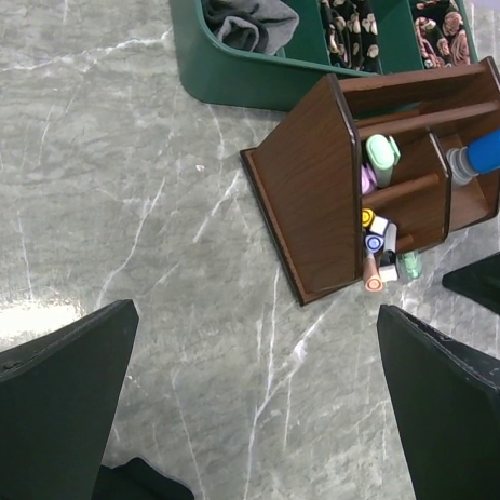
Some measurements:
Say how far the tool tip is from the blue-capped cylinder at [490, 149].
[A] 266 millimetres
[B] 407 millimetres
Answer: [A] 266 millimetres
